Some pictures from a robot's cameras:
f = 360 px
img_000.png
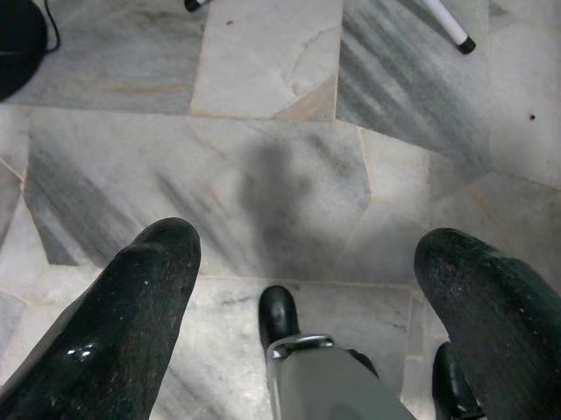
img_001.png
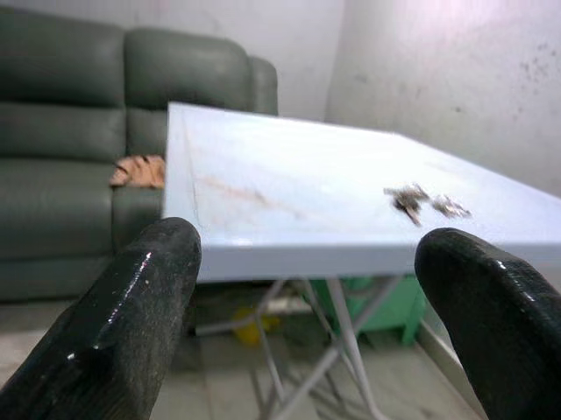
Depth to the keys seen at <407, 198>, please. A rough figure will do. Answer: about 53 cm
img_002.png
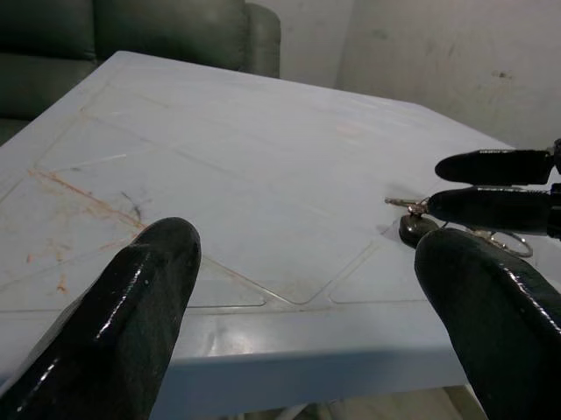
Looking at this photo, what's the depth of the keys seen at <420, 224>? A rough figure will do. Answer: about 29 cm
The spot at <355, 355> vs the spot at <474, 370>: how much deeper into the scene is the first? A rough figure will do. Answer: about 10 cm
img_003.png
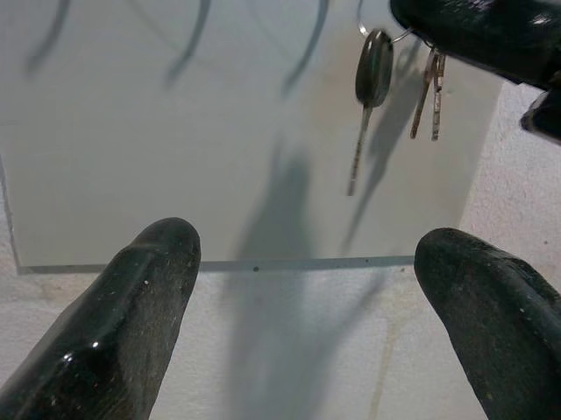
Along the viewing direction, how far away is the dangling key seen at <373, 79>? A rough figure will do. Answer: about 17 cm
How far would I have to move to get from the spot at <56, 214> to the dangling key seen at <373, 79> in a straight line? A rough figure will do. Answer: about 19 cm
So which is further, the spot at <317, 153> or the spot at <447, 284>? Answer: the spot at <317, 153>
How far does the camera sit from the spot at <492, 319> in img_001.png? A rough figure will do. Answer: about 7 cm
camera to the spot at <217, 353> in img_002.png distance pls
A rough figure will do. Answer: about 16 cm
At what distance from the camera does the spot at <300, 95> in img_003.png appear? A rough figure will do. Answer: about 21 cm
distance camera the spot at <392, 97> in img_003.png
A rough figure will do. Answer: about 22 cm
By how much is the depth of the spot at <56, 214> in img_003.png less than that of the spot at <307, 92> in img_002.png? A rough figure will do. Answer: 57 cm
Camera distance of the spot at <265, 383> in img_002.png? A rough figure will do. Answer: about 16 cm
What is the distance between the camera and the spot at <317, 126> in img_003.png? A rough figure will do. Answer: about 22 cm
